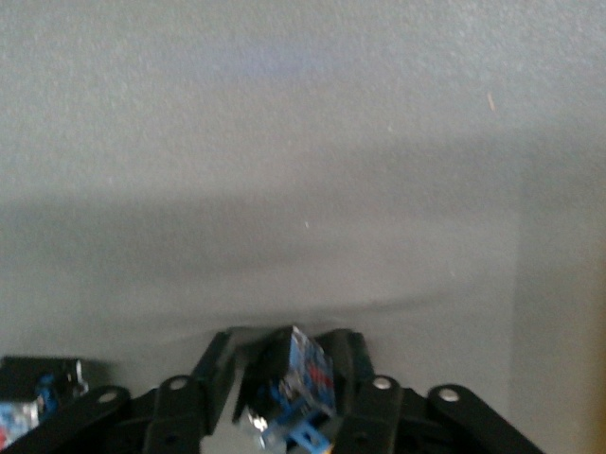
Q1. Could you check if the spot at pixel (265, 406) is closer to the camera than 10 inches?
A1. yes

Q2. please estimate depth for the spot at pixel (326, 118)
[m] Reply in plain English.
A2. The spot at pixel (326, 118) sits 0.136 metres from the camera.

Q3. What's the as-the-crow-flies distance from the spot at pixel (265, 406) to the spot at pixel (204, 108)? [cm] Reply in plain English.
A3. The actual distance between the spot at pixel (265, 406) and the spot at pixel (204, 108) is close to 10.9 centimetres.

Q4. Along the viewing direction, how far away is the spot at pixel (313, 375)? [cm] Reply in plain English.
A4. The z-distance from the camera to the spot at pixel (313, 375) is 13.2 centimetres.

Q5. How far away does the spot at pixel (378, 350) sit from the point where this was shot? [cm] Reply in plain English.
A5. Relative to the camera, the spot at pixel (378, 350) sits at a depth of 16.3 centimetres.

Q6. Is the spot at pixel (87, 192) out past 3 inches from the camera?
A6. yes

